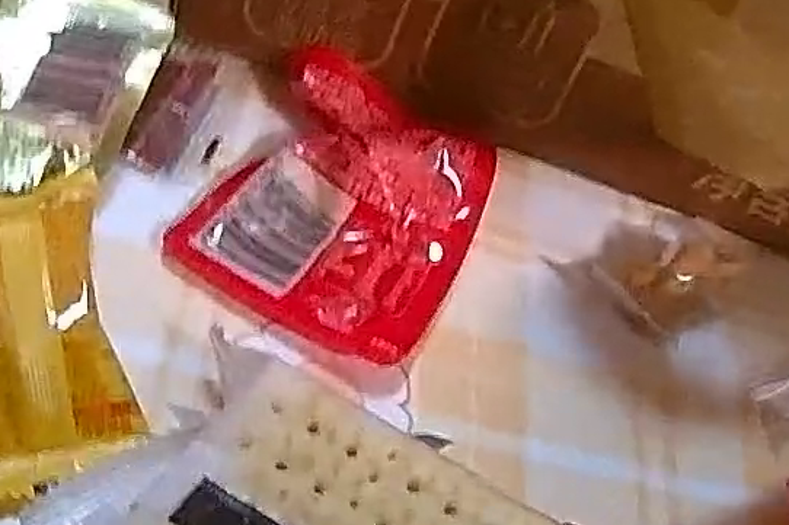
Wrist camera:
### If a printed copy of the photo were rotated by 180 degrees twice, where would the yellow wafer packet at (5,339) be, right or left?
left

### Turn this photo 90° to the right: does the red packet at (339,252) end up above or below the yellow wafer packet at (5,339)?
below

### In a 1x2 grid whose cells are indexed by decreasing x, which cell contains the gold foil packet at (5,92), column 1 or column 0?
column 1

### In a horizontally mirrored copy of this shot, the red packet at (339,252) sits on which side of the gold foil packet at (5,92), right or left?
left

